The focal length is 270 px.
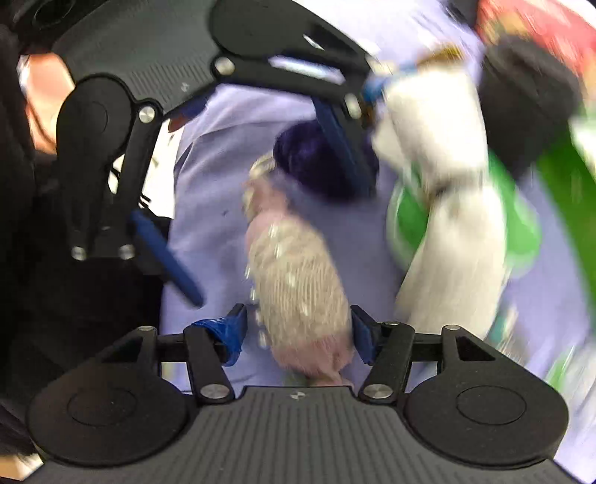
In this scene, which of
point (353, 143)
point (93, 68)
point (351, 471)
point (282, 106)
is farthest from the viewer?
point (282, 106)

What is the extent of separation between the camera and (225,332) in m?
0.095

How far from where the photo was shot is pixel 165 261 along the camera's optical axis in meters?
0.119

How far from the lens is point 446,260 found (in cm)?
12.4

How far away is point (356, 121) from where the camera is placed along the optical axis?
0.395 feet

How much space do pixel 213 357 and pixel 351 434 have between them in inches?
1.77

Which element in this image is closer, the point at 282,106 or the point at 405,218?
the point at 405,218

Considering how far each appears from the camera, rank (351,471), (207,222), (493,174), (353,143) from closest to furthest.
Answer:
(351,471), (353,143), (493,174), (207,222)

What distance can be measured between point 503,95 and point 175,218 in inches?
10.15

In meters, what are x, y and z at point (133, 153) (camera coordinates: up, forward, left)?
(0.037, 0.095, 0.068)

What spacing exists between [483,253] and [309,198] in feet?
0.434

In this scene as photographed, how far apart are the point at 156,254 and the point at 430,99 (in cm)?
17.1

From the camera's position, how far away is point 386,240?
0.187 meters

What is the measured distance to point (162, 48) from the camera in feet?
0.264

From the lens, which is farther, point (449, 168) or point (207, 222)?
point (207, 222)

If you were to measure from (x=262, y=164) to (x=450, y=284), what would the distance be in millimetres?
173

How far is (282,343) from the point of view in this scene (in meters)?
0.108

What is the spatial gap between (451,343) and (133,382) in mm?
90

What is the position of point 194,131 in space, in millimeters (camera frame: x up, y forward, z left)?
(120, 264, 112)

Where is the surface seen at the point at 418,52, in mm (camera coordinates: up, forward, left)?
(274, 301, -171)

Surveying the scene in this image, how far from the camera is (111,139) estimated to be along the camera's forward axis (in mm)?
91

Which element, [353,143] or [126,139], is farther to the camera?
[353,143]

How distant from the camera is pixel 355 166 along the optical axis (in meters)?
0.130
